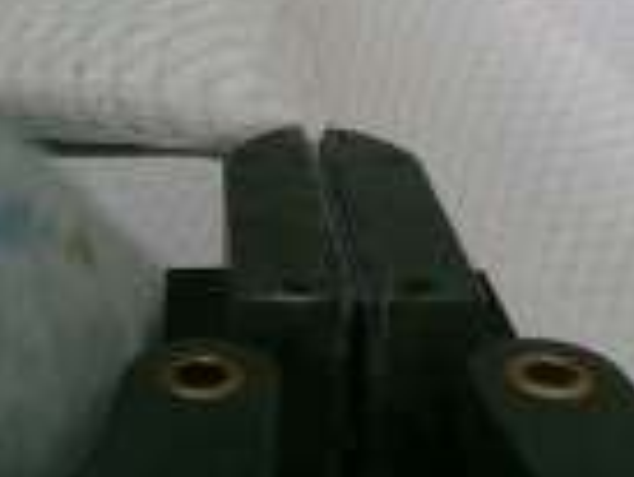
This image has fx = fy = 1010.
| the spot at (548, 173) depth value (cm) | 25 |
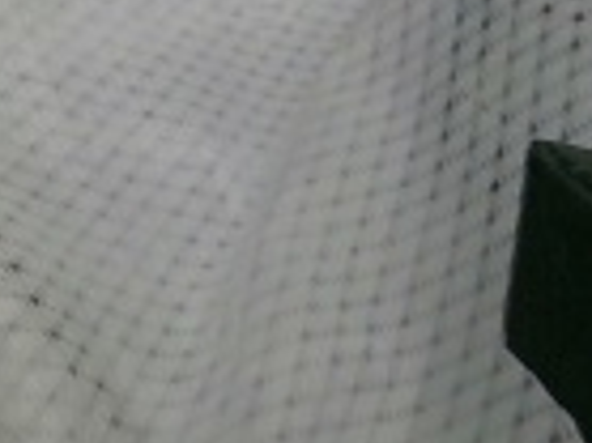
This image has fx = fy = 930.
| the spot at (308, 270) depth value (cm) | 20 |
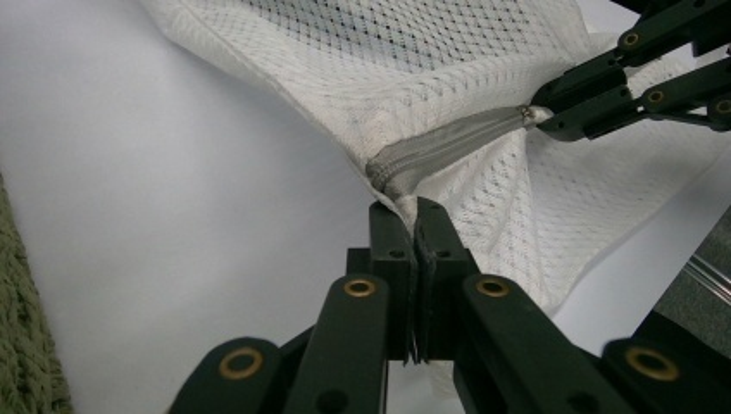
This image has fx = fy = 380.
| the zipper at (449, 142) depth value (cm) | 16 |
